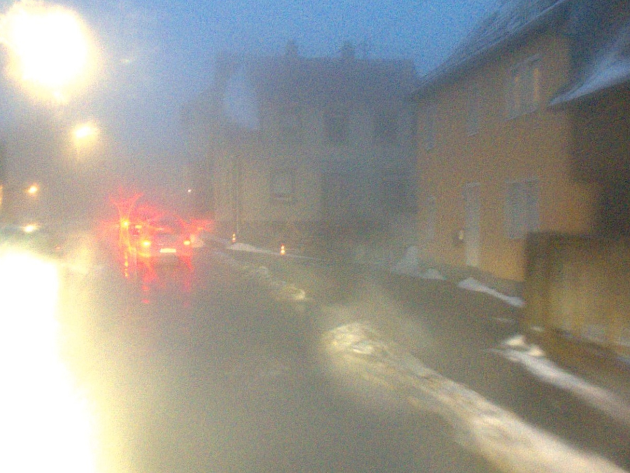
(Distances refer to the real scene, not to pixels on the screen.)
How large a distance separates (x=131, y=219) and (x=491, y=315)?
24.5m

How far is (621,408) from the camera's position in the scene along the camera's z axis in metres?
7.75

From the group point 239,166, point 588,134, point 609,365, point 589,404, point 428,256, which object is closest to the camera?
point 589,404

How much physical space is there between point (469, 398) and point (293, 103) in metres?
32.8

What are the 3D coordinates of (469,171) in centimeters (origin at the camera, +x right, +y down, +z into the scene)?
(441, -178, 2431)

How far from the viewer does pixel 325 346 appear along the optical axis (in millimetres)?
11404

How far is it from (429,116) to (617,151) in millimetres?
13272

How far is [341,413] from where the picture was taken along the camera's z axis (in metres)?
7.20

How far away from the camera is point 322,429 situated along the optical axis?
6.77 meters

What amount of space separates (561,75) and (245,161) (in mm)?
22941

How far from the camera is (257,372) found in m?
9.27

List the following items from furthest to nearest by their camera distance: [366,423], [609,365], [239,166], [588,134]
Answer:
[239,166] > [588,134] > [609,365] > [366,423]

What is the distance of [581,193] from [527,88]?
358cm

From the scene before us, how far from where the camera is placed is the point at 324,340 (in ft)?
38.4

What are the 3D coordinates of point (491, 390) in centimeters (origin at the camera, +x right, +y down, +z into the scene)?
(173, 144, 836)

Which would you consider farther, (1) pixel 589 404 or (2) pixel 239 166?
(2) pixel 239 166

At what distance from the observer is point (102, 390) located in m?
7.89

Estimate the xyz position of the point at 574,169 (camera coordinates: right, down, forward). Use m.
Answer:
(5.35, -1.32, 17.61)

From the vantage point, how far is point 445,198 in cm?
2698

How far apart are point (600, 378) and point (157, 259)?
17.8m

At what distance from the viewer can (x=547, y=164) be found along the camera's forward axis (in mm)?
18817

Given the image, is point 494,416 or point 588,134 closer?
point 494,416

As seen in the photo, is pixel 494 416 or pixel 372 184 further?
pixel 372 184
